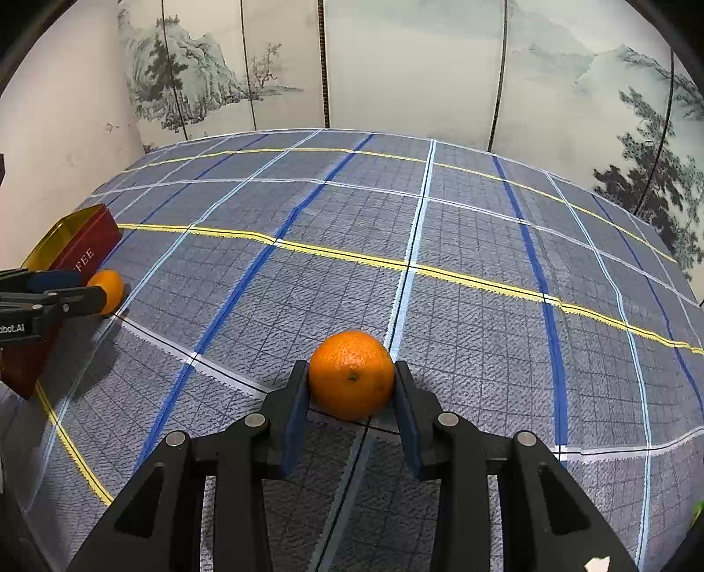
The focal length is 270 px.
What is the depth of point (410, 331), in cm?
14.8
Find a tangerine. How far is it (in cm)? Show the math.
Position in the image: (350, 370)
Edge pixels: (320, 345), (383, 405)
Apparent size = √((383 − 320)² + (405 − 345)²) = 87 px
Physical size ≈ 3.6 cm
Distance from the camera = focal length × physical size ÷ apparent size = 270 × 3.6 ÷ 87 = 11.2 cm
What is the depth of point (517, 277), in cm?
17.3
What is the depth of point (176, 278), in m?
0.182
